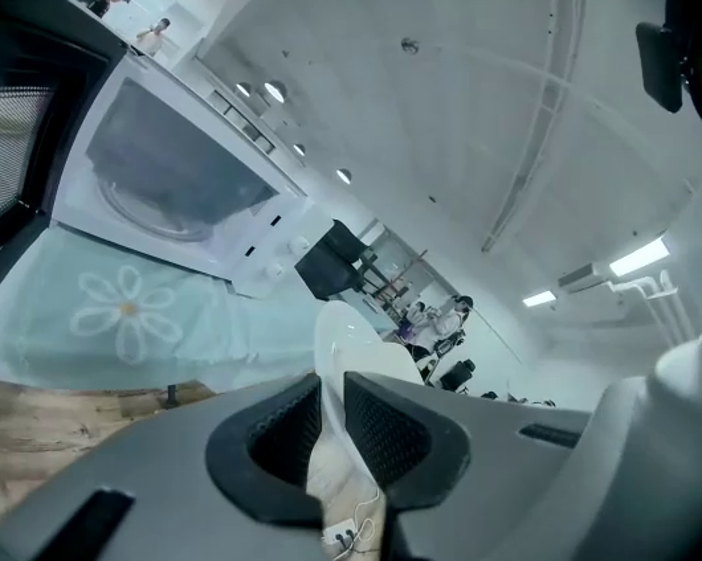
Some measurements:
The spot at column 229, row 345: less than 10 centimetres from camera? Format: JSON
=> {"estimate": false}
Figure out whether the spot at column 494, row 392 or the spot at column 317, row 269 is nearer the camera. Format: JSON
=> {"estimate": "spot at column 317, row 269"}
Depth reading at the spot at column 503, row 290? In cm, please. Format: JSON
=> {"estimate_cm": 426}
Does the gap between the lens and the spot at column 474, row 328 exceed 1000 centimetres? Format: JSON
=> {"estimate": false}
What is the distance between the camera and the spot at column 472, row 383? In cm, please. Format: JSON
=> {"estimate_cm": 433}
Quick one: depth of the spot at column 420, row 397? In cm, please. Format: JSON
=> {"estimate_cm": 7}
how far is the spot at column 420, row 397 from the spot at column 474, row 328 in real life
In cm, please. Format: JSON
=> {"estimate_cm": 541}
